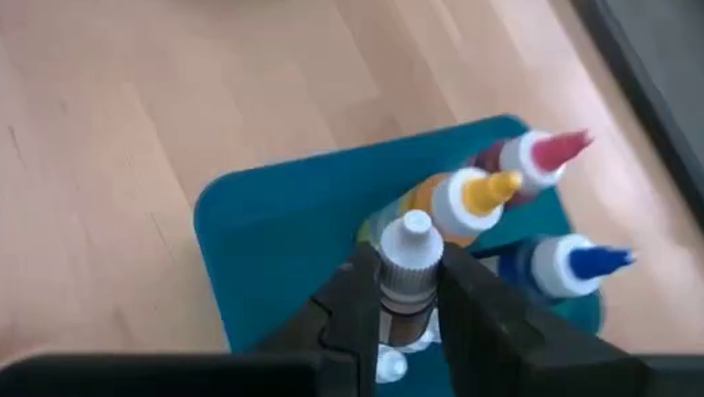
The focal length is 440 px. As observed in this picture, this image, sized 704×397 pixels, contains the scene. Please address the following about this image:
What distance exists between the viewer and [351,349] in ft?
0.203

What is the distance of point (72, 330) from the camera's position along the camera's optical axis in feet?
0.651

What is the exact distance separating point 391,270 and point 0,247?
0.192 metres

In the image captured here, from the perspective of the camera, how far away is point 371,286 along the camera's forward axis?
0.082 metres

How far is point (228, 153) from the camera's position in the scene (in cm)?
24.6

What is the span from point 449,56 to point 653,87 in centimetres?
20.3

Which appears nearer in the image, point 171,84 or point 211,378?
point 211,378

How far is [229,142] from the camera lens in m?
0.247

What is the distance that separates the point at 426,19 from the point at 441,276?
0.913 ft

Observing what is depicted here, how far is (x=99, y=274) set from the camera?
0.208 m

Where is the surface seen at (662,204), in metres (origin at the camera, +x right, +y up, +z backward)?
(0.268, -0.005, -0.365)

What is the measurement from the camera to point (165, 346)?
209 millimetres

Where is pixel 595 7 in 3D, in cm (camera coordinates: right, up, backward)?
(22.0, 17.3, -38.4)

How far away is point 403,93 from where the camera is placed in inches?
11.76

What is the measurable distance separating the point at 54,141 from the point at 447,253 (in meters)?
0.207

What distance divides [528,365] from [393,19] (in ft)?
0.979

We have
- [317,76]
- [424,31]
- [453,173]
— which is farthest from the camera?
[424,31]

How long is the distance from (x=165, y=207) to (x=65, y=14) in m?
0.116

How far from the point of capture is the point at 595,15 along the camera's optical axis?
1.265 feet

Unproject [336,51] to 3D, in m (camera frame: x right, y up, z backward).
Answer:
(-0.010, 0.096, -0.289)

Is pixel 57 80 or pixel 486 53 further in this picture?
pixel 486 53

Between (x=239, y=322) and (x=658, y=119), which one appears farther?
(x=658, y=119)

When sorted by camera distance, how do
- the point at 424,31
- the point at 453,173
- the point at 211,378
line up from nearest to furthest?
the point at 211,378, the point at 453,173, the point at 424,31
